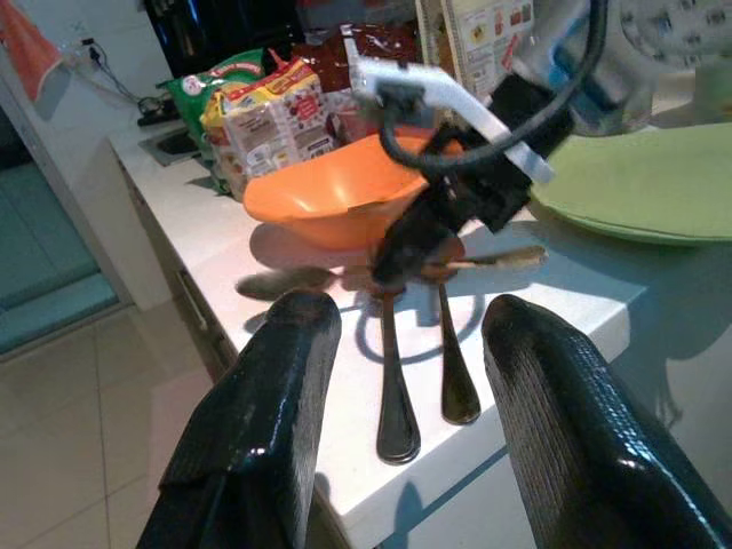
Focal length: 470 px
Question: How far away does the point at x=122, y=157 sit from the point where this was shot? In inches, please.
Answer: The camera is 42.6 in from the point at x=122, y=157.

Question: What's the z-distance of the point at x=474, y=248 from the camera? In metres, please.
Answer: 0.358 m or so.

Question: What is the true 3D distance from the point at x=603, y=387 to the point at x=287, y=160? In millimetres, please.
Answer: Somewhere around 549 mm.

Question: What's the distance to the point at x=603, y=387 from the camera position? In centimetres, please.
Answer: Around 6.5 cm.

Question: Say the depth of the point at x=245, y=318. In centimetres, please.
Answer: About 35.2 cm from the camera.

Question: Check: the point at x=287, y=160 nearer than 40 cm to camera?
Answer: no

